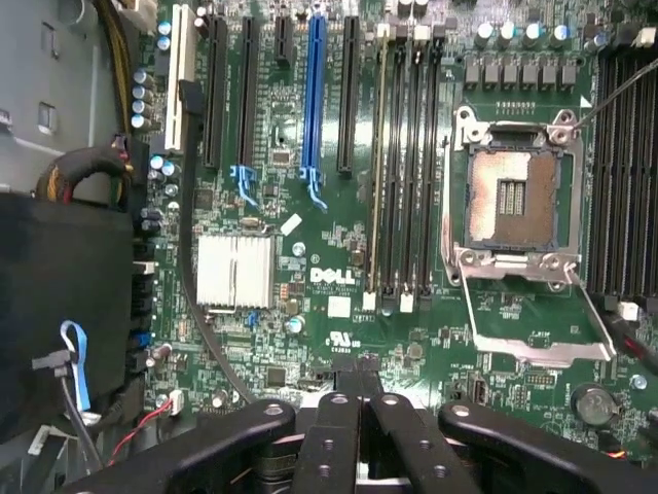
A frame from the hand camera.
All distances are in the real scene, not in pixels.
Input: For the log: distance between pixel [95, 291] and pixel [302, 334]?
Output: It's about 4.5in.
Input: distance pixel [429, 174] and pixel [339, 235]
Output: roughly 2.5in
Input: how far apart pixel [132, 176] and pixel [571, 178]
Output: That's roughly 9.8in.
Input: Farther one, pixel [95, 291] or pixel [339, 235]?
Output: Pixel [339, 235] is the farther one.
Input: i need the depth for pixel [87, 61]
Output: Close to 8.8in.
